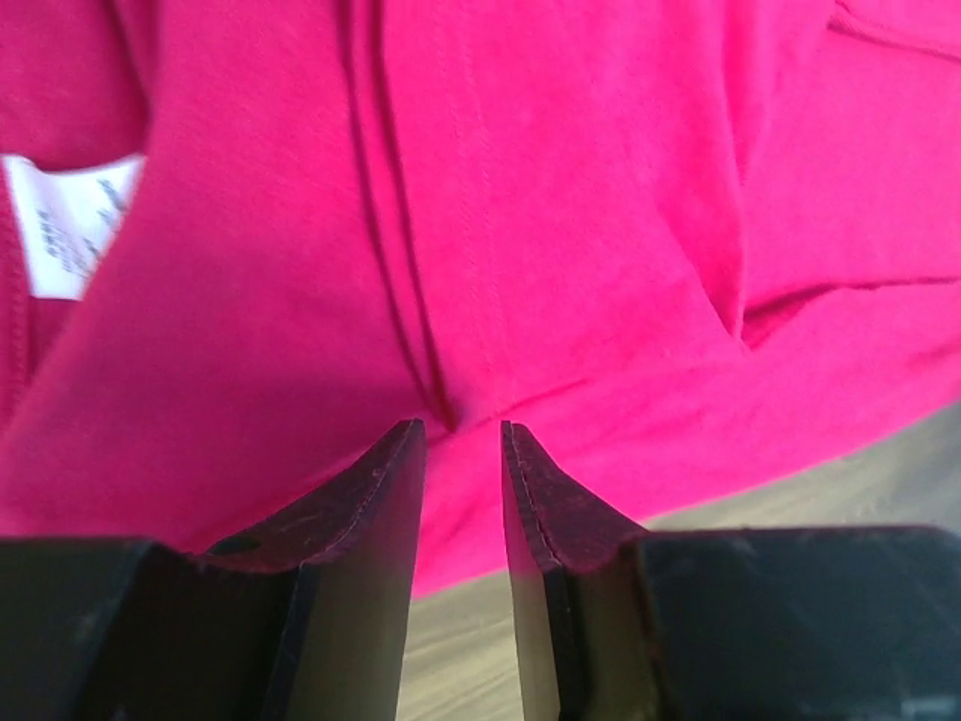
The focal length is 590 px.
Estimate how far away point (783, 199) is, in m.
0.213
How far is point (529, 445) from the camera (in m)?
0.122
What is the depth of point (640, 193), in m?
0.171
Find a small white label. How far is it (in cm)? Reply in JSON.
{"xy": [71, 211], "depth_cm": 10.4}
